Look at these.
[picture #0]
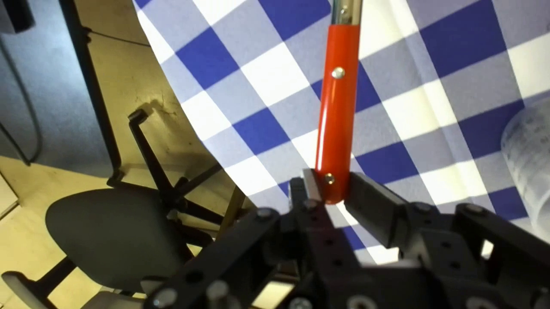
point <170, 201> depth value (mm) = 1274
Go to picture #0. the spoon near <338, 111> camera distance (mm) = 154
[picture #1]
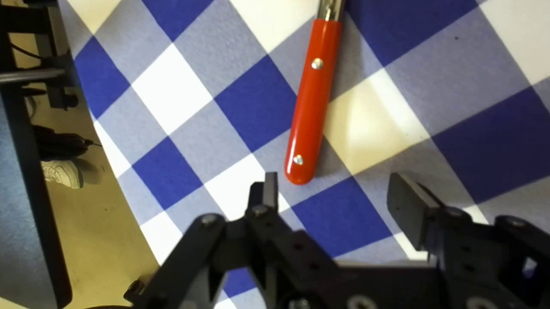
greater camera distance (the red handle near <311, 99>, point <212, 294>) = red handle near <311, 99>
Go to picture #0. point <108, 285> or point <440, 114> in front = point <440, 114>
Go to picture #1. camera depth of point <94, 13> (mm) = 201
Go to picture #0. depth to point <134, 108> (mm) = 1367
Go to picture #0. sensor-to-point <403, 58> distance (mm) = 240
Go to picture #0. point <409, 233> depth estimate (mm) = 102
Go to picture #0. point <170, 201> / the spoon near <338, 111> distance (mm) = 1227
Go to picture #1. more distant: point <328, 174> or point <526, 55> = point <328, 174>
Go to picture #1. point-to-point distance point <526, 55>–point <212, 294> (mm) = 161
